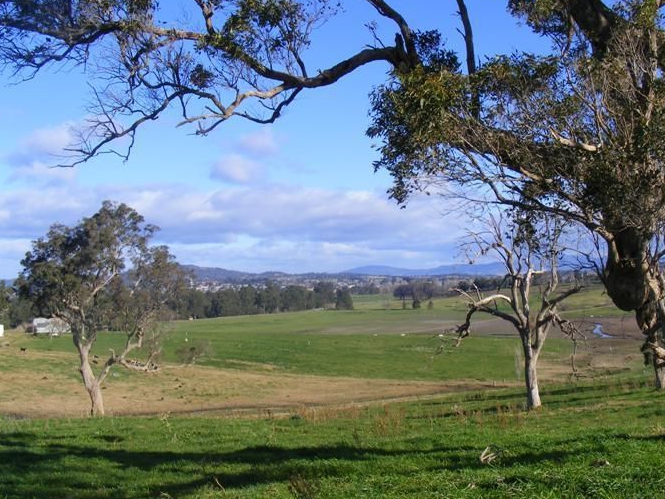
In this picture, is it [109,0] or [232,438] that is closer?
[109,0]

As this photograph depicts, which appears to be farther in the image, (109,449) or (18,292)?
(18,292)

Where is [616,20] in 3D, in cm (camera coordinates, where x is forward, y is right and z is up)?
(870, 335, 270)

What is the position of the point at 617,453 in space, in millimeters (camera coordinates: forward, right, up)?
(8366, 3207, -2295)

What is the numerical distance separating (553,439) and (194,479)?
4919mm

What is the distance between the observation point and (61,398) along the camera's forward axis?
41.6 metres

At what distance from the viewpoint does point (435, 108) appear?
318 inches

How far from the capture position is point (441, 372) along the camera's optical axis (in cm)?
5737

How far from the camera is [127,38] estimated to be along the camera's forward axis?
10.2 meters

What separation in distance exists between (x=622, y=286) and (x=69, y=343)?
254 ft

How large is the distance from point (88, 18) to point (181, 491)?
6429 mm

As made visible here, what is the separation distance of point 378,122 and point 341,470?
4.33 metres

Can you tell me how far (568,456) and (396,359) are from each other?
198 ft

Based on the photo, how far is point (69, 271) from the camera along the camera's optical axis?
2989 cm

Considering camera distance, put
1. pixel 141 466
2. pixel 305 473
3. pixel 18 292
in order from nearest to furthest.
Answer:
pixel 305 473 → pixel 141 466 → pixel 18 292

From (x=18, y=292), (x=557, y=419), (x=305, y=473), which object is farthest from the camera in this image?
(x=18, y=292)

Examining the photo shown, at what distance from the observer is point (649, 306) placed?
8707mm

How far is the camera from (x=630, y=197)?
7.61 metres

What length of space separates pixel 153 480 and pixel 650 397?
16.8 m

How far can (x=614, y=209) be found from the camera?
768 centimetres

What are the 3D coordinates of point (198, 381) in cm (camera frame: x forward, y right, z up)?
(5216, -938, -924)

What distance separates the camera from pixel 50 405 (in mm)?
38835
